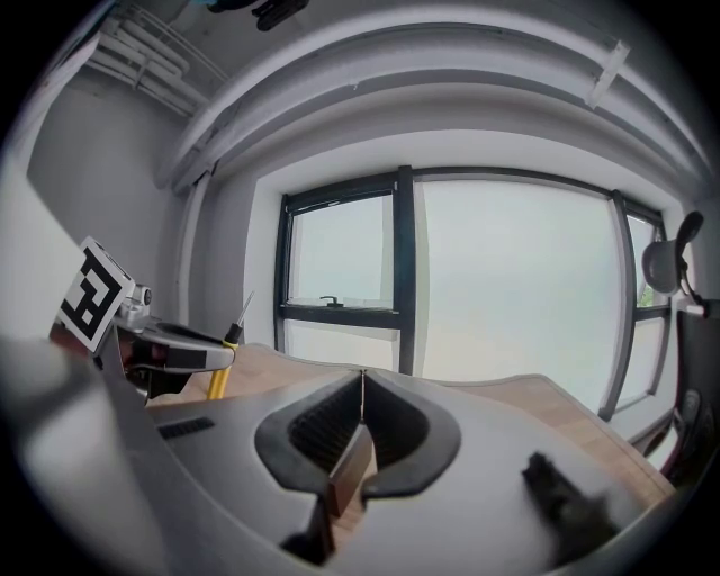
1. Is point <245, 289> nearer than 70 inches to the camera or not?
Yes.
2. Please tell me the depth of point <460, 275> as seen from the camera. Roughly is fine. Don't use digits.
Thirty-four inches.
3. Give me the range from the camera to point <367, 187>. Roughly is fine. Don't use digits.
Thirty-nine inches.
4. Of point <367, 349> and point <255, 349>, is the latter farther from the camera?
No.
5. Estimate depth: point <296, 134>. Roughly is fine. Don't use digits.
Thirty-three inches.
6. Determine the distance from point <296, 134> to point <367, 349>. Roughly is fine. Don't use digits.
Fifty-eight inches.
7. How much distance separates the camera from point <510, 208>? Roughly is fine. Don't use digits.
Thirty inches.
